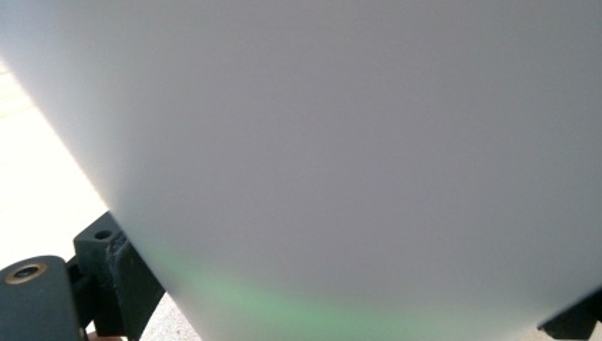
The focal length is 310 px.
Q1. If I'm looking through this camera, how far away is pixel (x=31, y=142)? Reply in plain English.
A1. Around 7.3 inches.

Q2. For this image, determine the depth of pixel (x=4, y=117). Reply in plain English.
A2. I'd estimate 8.0 inches.

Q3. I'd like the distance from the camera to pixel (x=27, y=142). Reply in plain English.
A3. Looks like 7.3 inches.

